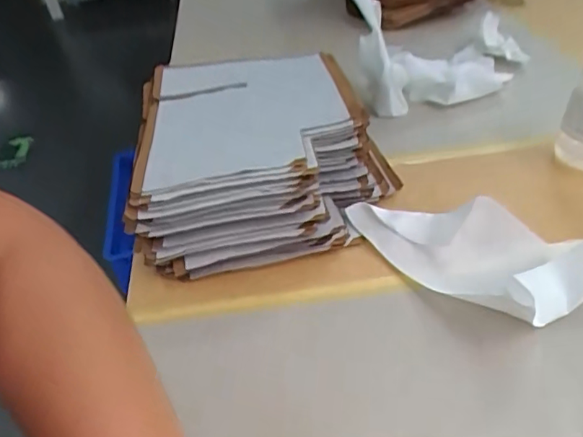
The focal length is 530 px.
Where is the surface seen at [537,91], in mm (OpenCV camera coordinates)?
(308, -160, 662)

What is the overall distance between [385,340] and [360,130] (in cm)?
17.6

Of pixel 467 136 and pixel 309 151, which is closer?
pixel 309 151

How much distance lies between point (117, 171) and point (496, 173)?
47.68 inches

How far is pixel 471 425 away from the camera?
1.053 ft

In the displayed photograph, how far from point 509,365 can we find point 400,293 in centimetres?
9.0

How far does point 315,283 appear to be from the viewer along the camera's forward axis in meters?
0.42

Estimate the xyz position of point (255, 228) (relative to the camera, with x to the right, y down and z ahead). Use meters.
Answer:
(-0.028, 0.008, 0.417)

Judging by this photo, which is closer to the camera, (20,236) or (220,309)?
(20,236)

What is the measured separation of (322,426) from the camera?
328mm

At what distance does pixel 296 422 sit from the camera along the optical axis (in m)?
0.33

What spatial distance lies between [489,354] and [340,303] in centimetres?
10.8

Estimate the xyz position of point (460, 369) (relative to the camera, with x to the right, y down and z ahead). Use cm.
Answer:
(11.3, 10.1, 35.2)

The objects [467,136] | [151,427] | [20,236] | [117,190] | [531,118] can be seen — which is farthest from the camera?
[117,190]

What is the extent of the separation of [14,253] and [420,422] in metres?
0.25

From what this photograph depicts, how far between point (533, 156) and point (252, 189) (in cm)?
28.9

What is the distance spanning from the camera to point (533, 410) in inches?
12.91

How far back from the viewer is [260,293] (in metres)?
0.42

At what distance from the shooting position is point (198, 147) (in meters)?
0.49

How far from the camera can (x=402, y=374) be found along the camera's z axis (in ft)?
1.15

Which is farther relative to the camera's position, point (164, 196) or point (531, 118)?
point (531, 118)

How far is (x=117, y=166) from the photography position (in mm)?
1505

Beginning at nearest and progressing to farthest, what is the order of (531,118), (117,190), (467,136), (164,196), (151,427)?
(151,427)
(164,196)
(467,136)
(531,118)
(117,190)
